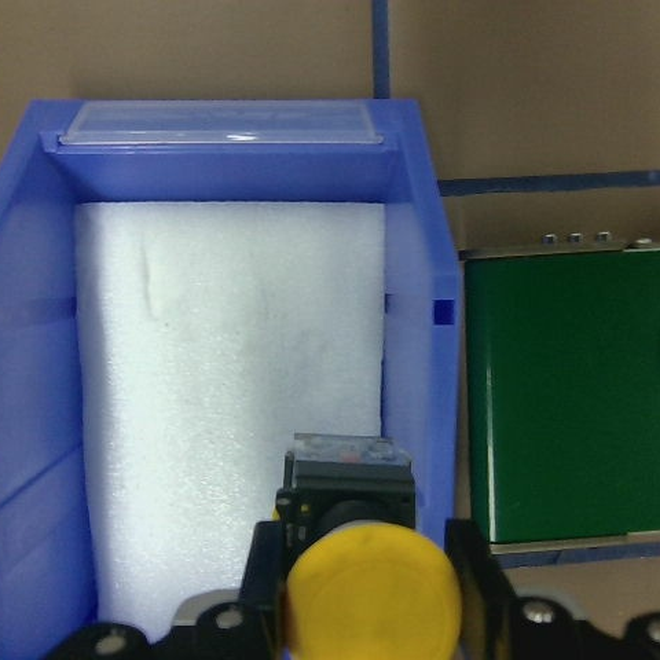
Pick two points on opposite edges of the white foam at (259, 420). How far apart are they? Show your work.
True size ≈ 16.5 cm
Edge pixels: (84, 420), (378, 420)
Apparent size = 378 − 84 = 294 px
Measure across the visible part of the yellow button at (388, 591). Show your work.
True size ≈ 3.6 cm
Edge pixels: (286, 591), (458, 591)
Apparent size = 458 − 286 = 172 px
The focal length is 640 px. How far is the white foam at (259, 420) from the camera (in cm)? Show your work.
Distance = focal length × true size ÷ apparent size = 640 × 16.5 ÷ 294 = 35.9 cm
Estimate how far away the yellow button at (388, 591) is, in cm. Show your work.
Distance = focal length × true size ÷ apparent size = 640 × 3.6 ÷ 172 = 13.4 cm
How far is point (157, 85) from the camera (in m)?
0.375
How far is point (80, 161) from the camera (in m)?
0.321
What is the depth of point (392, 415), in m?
0.333
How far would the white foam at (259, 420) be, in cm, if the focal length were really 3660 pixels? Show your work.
Distance = focal length × true size ÷ apparent size = 3660 × 16.5 ÷ 294 = 205.4 cm
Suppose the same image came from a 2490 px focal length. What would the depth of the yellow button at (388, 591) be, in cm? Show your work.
Distance = focal length × true size ÷ apparent size = 2490 × 3.6 ÷ 172 = 52.1 cm
